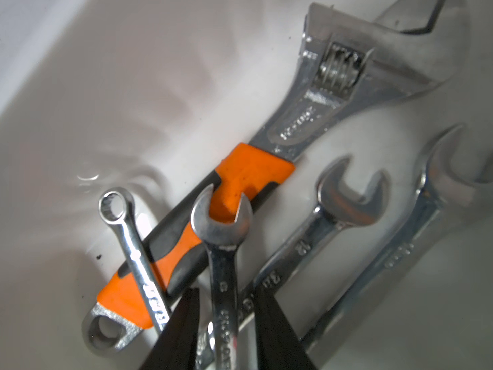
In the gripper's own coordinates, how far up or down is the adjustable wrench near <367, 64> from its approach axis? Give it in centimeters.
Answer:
Go 8.4 cm up.
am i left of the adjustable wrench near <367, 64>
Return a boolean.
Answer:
True
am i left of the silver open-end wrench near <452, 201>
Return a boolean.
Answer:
True
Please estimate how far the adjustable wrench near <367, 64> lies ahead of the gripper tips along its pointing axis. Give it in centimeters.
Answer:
Around 2.8 cm to go.
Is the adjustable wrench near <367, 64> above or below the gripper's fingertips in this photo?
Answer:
In the photo, the adjustable wrench near <367, 64> is above the gripper's fingertips.
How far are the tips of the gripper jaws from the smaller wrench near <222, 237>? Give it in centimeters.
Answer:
About 3.1 cm from the smaller wrench near <222, 237>.
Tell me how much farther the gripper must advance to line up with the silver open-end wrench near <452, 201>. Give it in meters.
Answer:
Roughly 0.013 m ahead of the tips.
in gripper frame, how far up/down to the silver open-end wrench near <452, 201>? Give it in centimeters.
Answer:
Shift 3.8 cm up.
